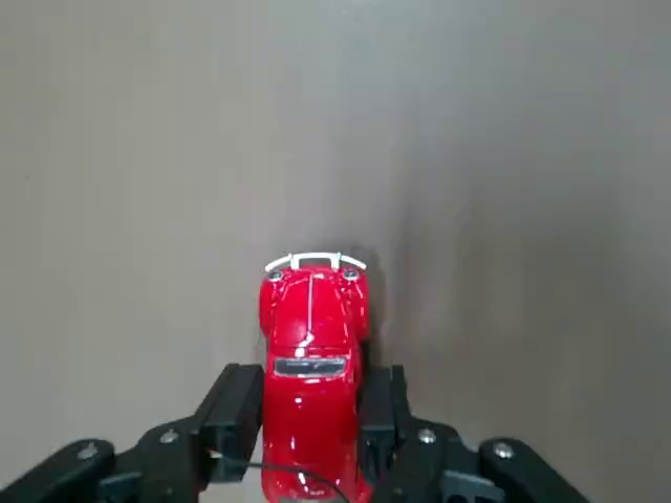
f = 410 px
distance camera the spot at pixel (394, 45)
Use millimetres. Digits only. 184
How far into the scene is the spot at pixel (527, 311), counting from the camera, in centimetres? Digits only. 17.3
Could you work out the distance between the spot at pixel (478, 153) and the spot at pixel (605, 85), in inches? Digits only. 2.3
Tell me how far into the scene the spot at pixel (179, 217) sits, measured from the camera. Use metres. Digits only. 0.200
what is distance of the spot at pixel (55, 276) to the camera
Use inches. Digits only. 8.3
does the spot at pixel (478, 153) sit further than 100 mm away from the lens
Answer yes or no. Yes
